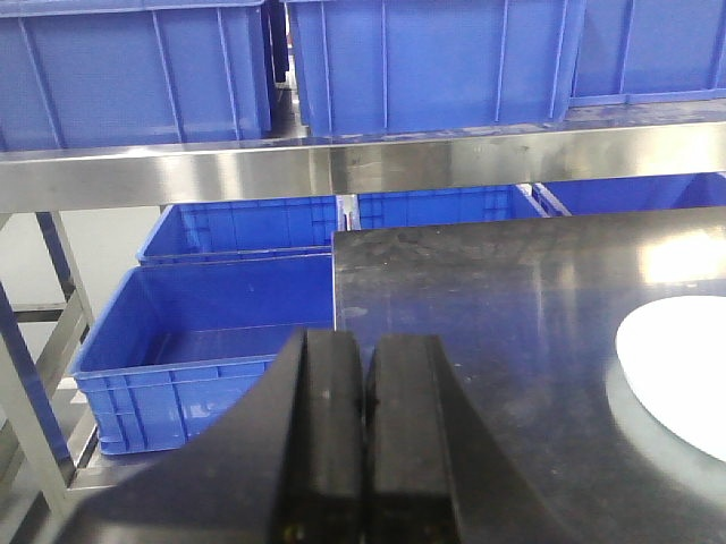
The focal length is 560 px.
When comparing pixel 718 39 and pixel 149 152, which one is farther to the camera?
pixel 718 39

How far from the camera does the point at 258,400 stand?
8.7cm

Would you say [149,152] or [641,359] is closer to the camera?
[641,359]

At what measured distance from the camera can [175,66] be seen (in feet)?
2.01

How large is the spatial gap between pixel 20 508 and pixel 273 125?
125.8cm

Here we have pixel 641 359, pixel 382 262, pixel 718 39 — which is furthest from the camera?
pixel 718 39

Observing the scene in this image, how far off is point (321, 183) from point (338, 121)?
8.8cm

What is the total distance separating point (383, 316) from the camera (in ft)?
1.60

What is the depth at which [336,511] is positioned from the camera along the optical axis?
76 millimetres

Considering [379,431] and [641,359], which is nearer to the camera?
[379,431]

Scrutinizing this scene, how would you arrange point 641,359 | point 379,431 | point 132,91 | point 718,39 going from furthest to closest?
1. point 718,39
2. point 132,91
3. point 641,359
4. point 379,431

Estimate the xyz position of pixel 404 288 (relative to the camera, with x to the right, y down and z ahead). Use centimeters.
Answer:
(5.2, 3.8, 52.6)

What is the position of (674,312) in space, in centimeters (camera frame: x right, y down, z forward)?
(26.7, 5.2, 46.2)

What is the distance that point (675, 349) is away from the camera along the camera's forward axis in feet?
1.42

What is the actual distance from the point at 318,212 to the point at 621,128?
3.140ft

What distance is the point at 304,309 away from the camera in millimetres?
1198

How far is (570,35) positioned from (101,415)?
0.84 metres

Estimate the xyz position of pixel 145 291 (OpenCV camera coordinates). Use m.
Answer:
(-0.410, 0.087, 1.133)

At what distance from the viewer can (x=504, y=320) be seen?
0.47m

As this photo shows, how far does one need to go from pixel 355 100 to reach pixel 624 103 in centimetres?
37.2

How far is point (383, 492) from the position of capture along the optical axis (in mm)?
73

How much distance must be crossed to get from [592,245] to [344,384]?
546 millimetres

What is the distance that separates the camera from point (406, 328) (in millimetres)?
469
